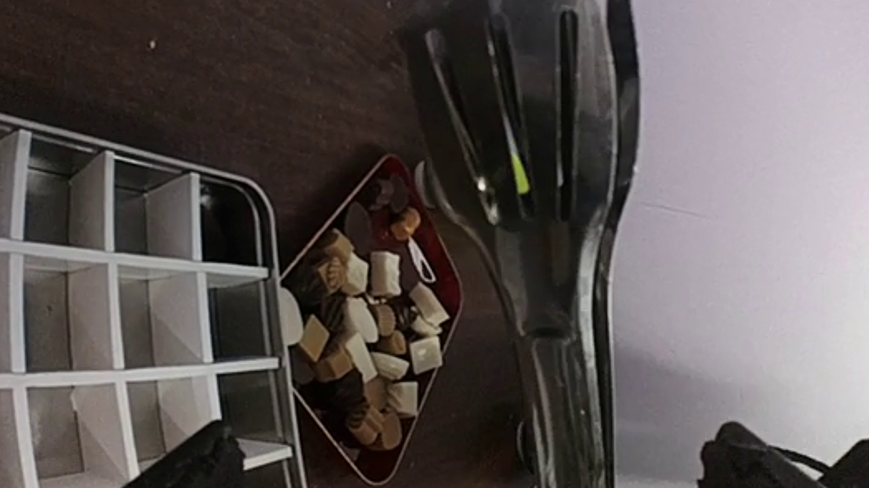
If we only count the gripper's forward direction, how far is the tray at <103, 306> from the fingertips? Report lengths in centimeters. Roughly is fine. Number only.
8
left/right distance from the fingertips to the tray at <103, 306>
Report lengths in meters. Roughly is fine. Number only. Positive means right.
-0.14
